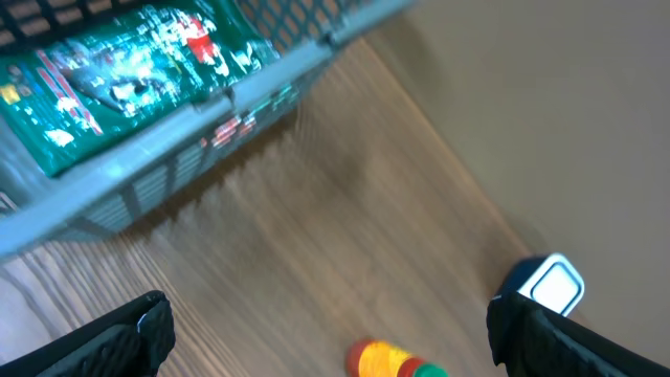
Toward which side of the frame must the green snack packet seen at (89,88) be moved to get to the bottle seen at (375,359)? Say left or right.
right

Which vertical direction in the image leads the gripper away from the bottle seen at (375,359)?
up

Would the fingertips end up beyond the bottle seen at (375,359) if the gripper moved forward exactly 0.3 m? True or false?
true

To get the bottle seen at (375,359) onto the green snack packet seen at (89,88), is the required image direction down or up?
up

